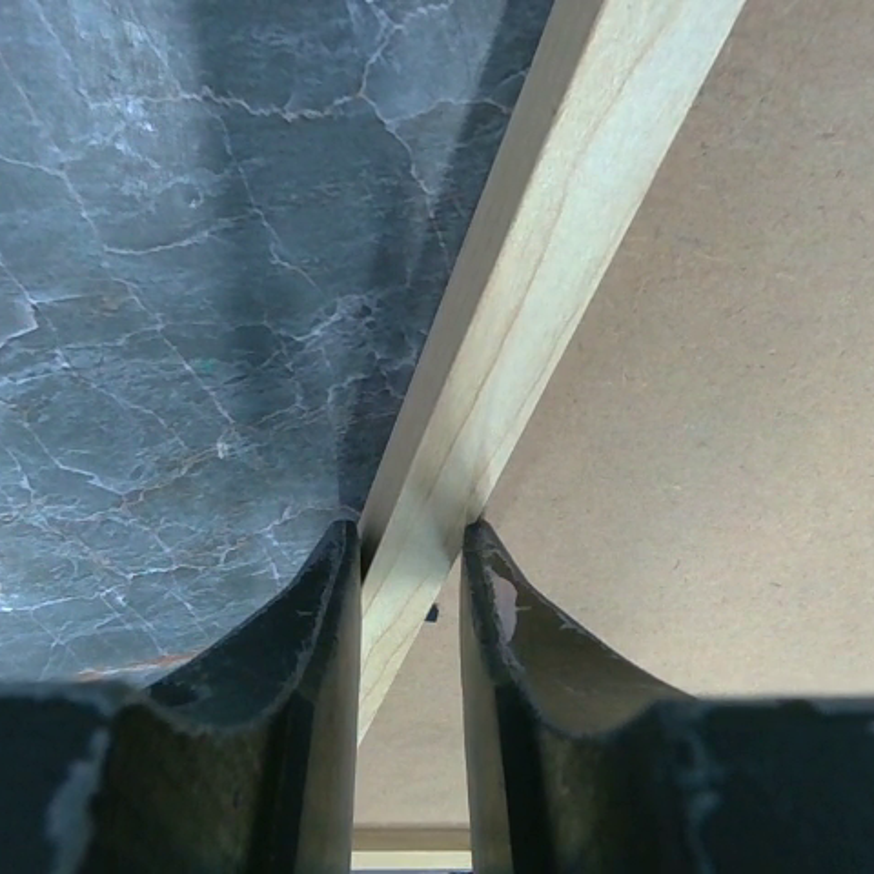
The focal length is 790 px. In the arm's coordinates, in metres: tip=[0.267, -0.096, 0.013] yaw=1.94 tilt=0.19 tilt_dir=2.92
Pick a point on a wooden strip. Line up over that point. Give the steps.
Wooden strip: at (627, 50)
Where the gripper would land: (409, 518)
Error right in the image ≈ 0.025 m
Error up in the image ≈ 0.087 m
Image right, in the arm's axes = (cos(yaw), sin(yaw)) = (cos(1.94), sin(1.94)) = (-0.361, 0.933)
Image up, in the arm's axes = (-sin(yaw), cos(yaw)) = (-0.933, -0.361)
Move = error right · image right + error up · image up = 0.025 · (-0.361, 0.933) + 0.087 · (-0.933, -0.361) = (-0.090, -0.008) m
Target = tip + move = (0.267, -0.096) + (-0.090, -0.008) = (0.177, -0.104) m
Length of the move = √((-0.090)² + (-0.008)²) = 0.090 m
Already lined up (within 0.02 m)? 0.090 ≥ 0.02, so no
